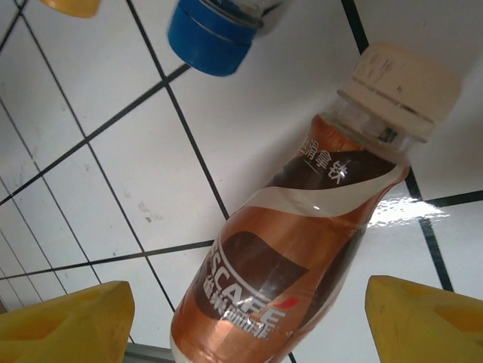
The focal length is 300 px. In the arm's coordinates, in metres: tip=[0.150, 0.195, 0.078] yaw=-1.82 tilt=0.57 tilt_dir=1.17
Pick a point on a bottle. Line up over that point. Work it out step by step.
Bottle: pixel (269, 279)
Where the gripper would land: (271, 267)
Error right in the image ≈ -0.001 m
Error up in the image ≈ -0.005 m
Image right, in the arm's axes = (cos(yaw), sin(yaw)) = (cos(-1.82), sin(-1.82)) = (-0.247, -0.969)
Image up, in the arm's axes = (-sin(yaw), cos(yaw)) = (0.969, -0.247)
Move = error right × image right + error up × image up = -0.001 × (-0.247, -0.969) + (-0.005) × (0.969, -0.247) = (-0.005, 0.002) m
New position = tip + move = (0.150, 0.195) + (-0.005, 0.002) = (0.145, 0.197) m
Distance to move = √((-0.005)² + 0.002²) = 0.005 m
Lined up before moving (within 0.02 m)? 0.005 < 0.02, so yes
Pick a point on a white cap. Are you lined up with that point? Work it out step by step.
White cap: pixel (403, 87)
Where the gripper would land: (271, 267)
Error right in the image ≈ 0.030 m
Error up in the image ≈ 0.059 m
Image right, in the arm's axes = (cos(yaw), sin(yaw)) = (cos(-1.82), sin(-1.82)) = (-0.247, -0.969)
Image up, in the arm's axes = (-sin(yaw), cos(yaw)) = (0.969, -0.247)
Move = error right × image right + error up × image up = 0.030 × (-0.247, -0.969) + 0.059 × (0.969, -0.247) = (0.050, -0.044) m
New position = tip + move = (0.150, 0.195) + (0.050, -0.044) = (0.200, 0.151) m
Distance to move = √(0.050² + (-0.044)²) = 0.067 m
Lined up (within 0.02 m)? 0.067 ≥ 0.02, so no
